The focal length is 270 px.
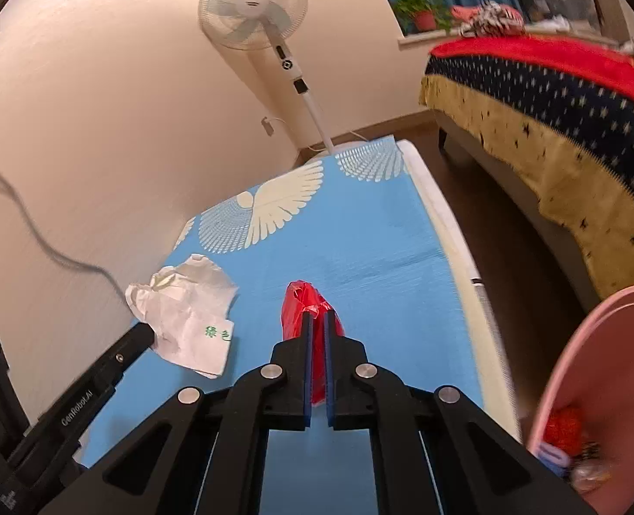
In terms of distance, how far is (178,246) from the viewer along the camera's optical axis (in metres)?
0.478

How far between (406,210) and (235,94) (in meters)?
0.977

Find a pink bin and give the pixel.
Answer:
(600, 387)

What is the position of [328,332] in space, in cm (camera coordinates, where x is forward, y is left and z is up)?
(10.5, -0.5, -3.0)

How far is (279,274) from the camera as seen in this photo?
29.4 cm

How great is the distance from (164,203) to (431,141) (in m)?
1.154

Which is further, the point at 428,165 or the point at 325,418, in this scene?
the point at 428,165

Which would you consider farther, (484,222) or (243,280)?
(484,222)

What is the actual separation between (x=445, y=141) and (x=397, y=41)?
0.591 m

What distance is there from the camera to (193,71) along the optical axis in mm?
645

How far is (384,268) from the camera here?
0.230m

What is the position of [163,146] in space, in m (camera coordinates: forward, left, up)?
(0.513, 0.359, 0.258)

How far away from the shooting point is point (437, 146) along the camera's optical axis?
3.470ft

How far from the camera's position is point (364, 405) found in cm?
6.8

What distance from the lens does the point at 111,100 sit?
36.0 cm

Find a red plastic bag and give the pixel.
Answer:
[307,305]

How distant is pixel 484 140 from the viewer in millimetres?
501

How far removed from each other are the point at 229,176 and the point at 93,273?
0.534 m

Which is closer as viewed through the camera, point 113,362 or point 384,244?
point 113,362
